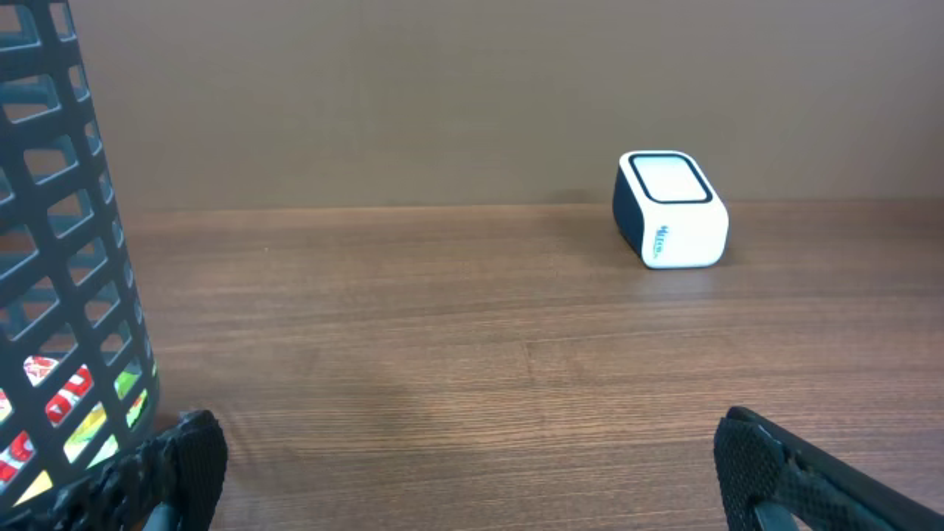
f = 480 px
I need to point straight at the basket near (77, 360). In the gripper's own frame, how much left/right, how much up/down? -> 6.6in left, 2.0in down
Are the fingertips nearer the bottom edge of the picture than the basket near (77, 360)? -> Yes
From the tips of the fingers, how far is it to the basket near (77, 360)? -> Around 7.8in
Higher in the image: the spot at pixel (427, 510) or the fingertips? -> The fingertips
